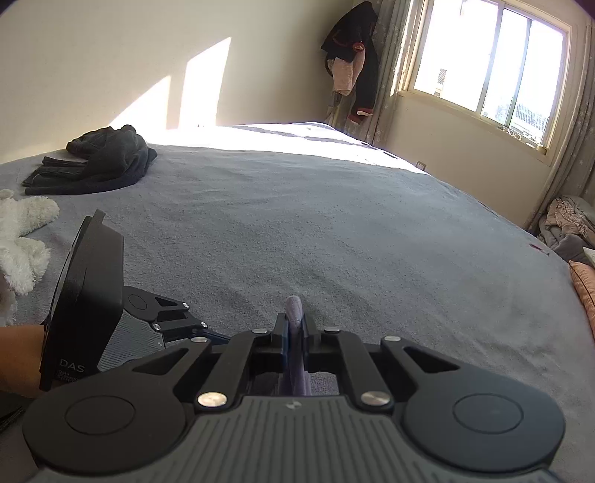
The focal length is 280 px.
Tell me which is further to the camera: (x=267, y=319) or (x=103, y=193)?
(x=103, y=193)

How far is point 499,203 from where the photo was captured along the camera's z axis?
5.893 ft

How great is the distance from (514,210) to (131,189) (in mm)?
2473

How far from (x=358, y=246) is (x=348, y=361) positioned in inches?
17.40

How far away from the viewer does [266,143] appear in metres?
0.997

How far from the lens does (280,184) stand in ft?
2.209

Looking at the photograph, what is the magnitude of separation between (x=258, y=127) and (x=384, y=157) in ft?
2.087

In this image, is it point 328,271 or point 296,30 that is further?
point 296,30

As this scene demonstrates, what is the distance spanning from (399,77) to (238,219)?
2.293 m

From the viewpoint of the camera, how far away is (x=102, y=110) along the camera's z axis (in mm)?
1114

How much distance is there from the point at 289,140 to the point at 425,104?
5.298 ft

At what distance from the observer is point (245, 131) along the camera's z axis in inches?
43.22

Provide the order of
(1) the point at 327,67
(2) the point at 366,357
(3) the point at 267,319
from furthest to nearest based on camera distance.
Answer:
(1) the point at 327,67
(3) the point at 267,319
(2) the point at 366,357

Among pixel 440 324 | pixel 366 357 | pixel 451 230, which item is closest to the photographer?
pixel 366 357

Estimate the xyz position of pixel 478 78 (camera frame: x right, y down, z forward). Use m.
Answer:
(1.596, -1.494, 1.633)

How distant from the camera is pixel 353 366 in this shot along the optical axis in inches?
2.75

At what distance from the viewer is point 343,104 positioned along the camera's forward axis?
2213 millimetres

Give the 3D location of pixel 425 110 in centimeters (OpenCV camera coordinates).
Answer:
(113.1, -121.7, 196.4)

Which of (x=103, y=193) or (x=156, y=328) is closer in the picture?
(x=156, y=328)

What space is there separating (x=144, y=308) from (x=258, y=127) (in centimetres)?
121.3

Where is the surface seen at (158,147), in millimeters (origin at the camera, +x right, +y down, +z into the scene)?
(-428, -331, 760)

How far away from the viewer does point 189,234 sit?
421 millimetres

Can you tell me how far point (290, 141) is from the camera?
3.648 feet
